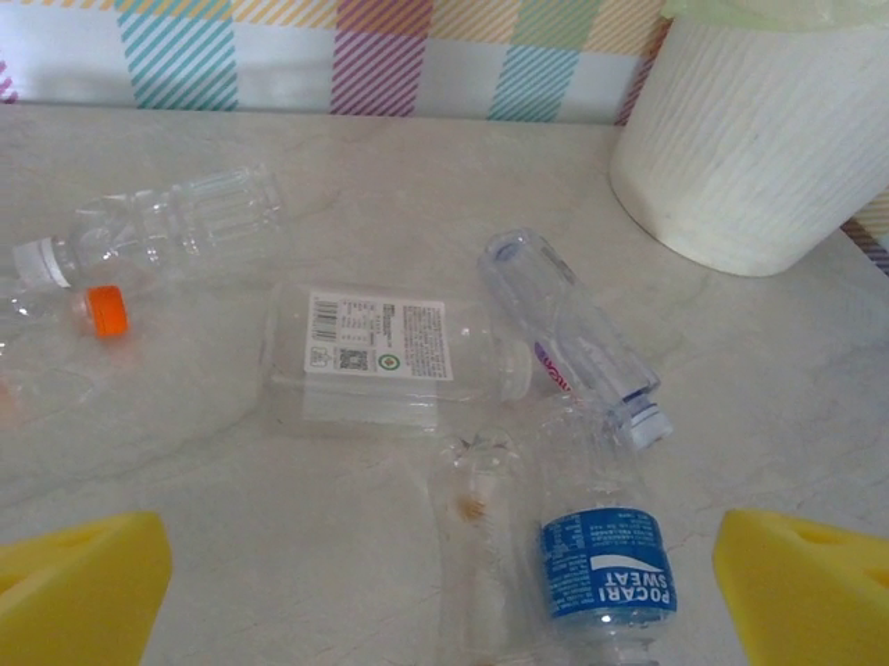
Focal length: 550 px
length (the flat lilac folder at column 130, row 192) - not found
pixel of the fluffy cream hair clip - fluffy cream hair clip not found
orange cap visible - Y
